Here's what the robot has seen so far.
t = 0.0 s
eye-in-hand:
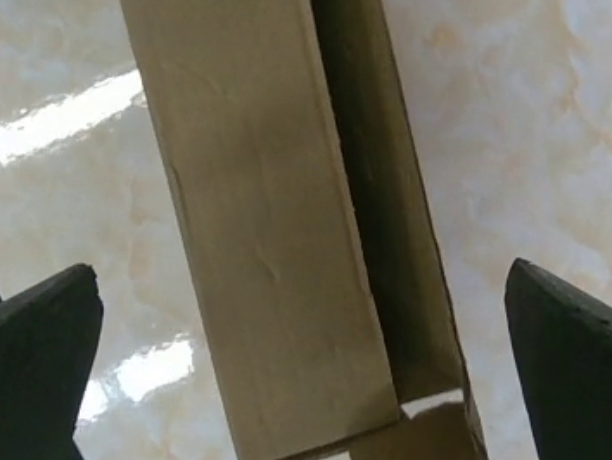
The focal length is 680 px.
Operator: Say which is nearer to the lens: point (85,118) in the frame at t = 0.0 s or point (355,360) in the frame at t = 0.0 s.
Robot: Point (355,360) in the frame at t = 0.0 s
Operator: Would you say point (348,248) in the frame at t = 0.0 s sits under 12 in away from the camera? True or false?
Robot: True
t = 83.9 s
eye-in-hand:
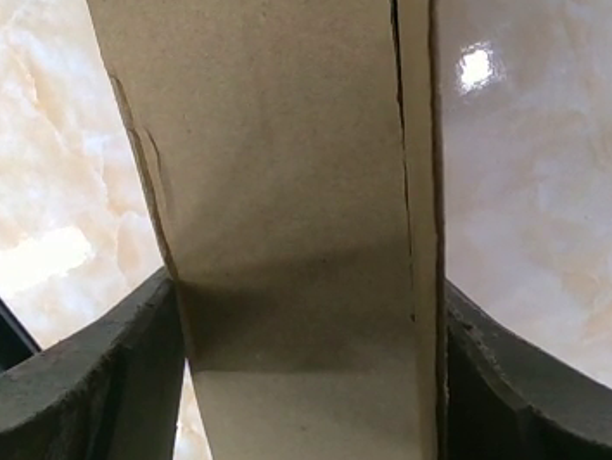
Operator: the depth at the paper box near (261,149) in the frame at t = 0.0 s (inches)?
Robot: 7.2 in
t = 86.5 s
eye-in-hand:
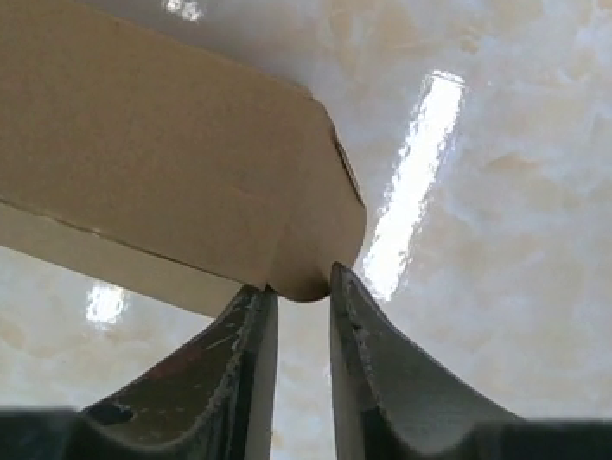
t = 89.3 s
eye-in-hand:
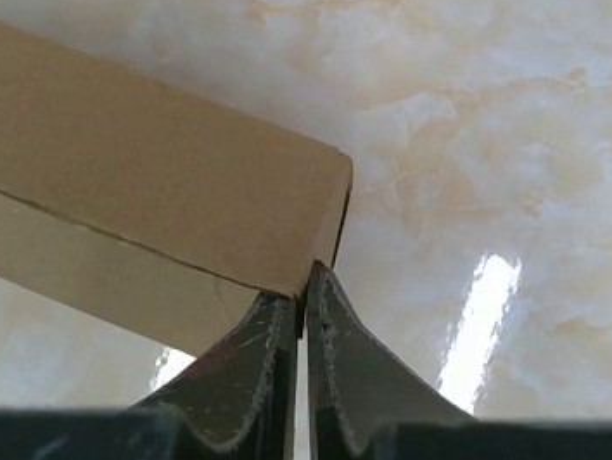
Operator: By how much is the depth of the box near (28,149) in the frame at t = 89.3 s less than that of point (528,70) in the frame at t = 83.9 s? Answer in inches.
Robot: 1.9 in
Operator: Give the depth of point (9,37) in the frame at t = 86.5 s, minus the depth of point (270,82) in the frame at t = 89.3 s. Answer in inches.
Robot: -4.5 in
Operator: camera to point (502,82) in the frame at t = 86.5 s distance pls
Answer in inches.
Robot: 9.6 in
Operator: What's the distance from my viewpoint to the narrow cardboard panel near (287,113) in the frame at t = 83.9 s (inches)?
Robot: 4.1 in
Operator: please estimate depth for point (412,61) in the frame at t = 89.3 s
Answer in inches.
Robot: 9.9 in
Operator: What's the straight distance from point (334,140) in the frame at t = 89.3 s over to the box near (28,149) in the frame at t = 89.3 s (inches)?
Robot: 5.1 in
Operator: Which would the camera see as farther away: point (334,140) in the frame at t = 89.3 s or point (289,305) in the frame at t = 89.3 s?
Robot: Point (334,140) in the frame at t = 89.3 s
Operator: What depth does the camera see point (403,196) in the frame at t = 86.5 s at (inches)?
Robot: 10.0 in
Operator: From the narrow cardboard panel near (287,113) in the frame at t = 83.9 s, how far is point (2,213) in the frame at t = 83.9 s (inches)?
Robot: 6.7 in
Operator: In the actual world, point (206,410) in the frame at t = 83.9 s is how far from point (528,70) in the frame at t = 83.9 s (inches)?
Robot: 5.1 in
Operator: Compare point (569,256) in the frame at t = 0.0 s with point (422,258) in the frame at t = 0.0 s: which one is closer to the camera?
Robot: Point (422,258) in the frame at t = 0.0 s
